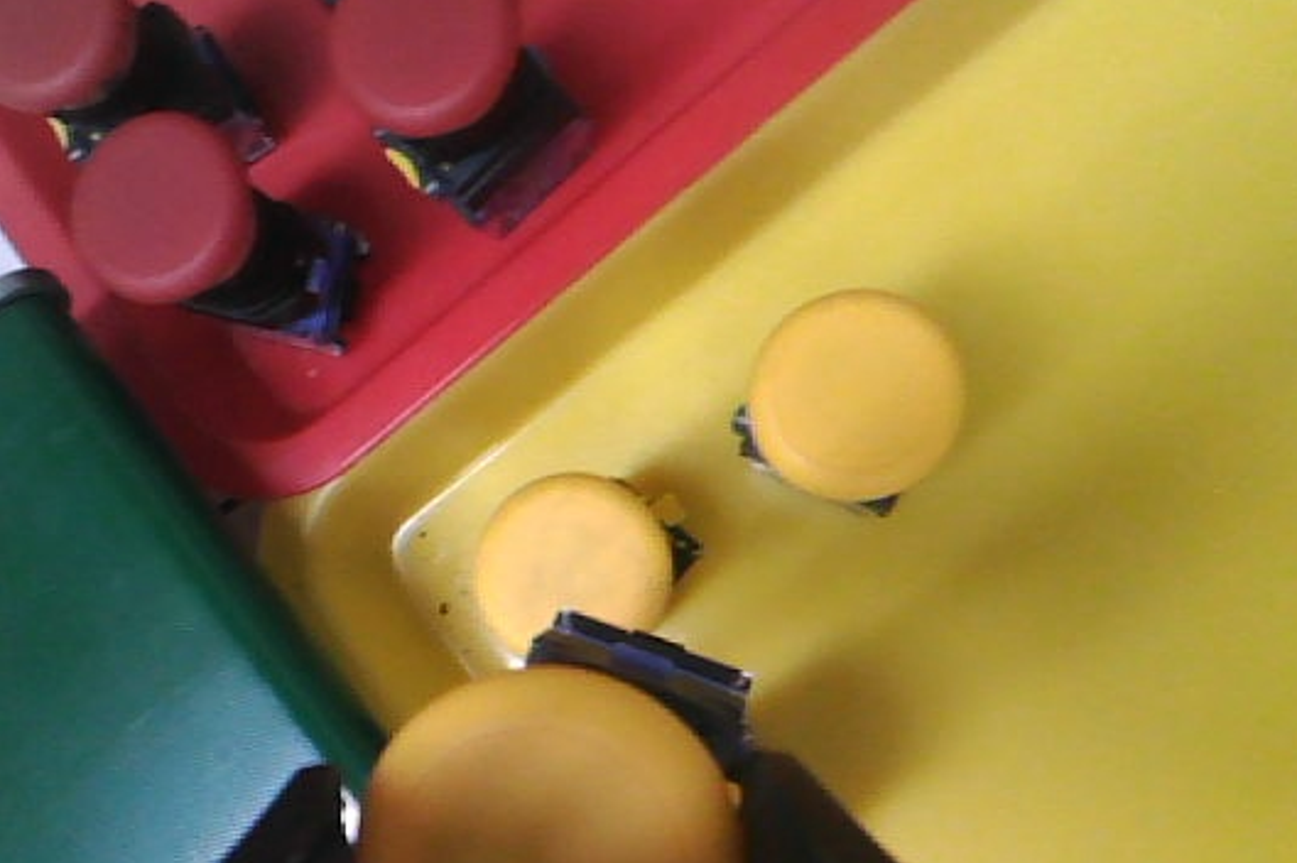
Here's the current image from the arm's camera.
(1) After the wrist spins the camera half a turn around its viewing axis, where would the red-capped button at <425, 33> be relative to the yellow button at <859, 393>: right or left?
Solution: Right
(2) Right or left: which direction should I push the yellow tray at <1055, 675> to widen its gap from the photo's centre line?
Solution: Right
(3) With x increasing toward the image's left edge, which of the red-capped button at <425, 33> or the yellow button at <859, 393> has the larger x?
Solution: The red-capped button
